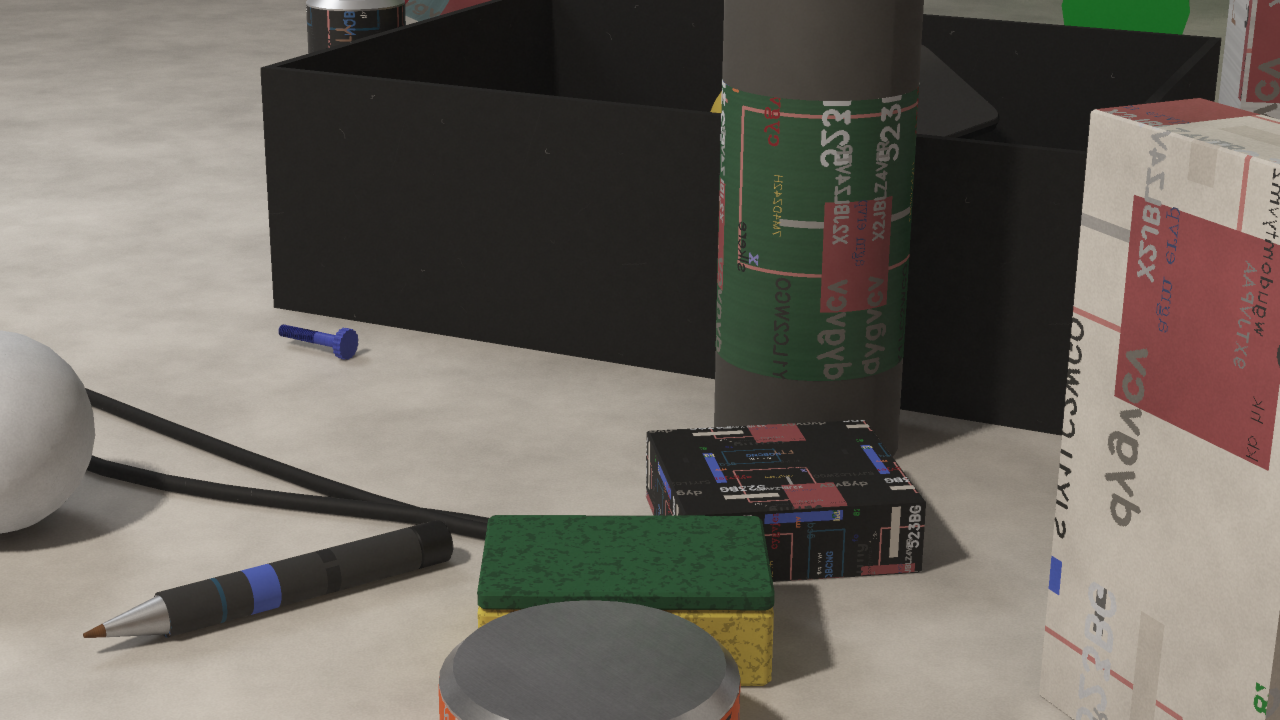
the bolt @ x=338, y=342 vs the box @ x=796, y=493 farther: The bolt
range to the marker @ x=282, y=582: 25 inches
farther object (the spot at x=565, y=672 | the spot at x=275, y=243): The spot at x=275, y=243
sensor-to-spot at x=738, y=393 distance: 30 inches
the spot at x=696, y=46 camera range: 45 inches
